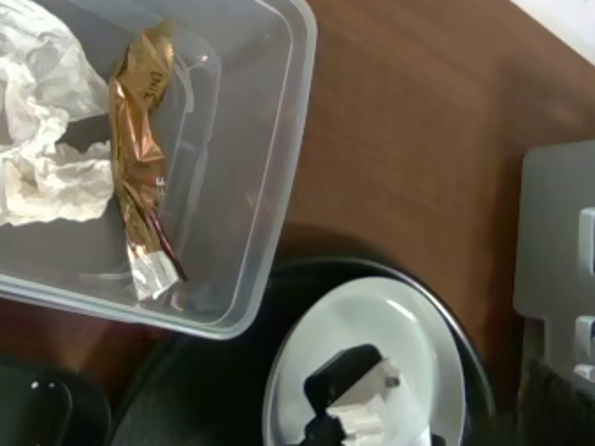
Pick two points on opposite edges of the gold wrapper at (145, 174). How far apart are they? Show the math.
True span ~ 15.1 cm
Opposite edges: (139, 37), (151, 298)
Apparent span = sqrt((151 - 139)**2 + (298 - 37)**2) = 261 px
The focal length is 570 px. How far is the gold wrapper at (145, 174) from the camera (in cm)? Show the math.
Depth = focal length * true span / apparent span = 570 * 15.1 / 261 = 33.0 cm
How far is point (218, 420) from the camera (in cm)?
36.6
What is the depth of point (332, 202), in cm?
44.1
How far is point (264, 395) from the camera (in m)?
0.384
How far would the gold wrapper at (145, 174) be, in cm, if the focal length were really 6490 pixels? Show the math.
Depth = focal length * true span / apparent span = 6490 * 15.1 / 261 = 375.5 cm
